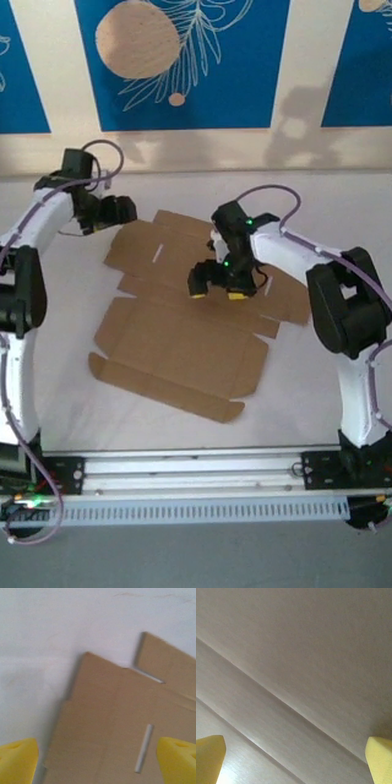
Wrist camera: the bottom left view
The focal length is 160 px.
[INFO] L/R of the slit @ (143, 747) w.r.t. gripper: right
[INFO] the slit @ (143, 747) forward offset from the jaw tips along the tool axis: 6.9cm
